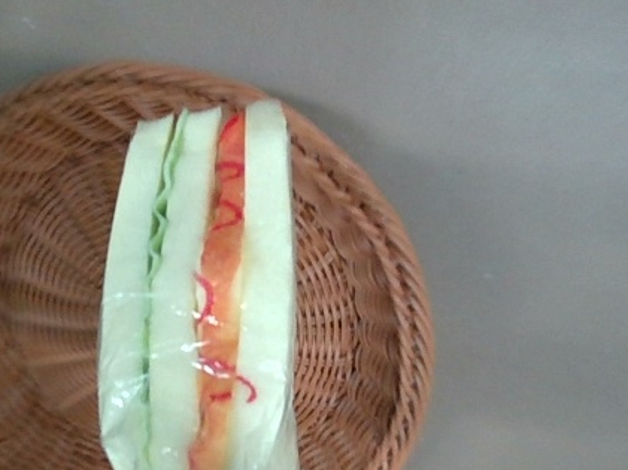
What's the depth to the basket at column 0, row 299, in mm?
about 334 millimetres
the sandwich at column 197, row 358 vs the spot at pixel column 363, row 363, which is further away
the spot at pixel column 363, row 363
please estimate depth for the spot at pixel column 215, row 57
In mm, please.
about 302 millimetres
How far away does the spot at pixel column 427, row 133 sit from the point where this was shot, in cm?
about 30.5 centimetres
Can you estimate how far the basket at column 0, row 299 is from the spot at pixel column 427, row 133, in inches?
about 10.4 inches
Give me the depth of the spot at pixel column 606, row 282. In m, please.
about 0.319 metres
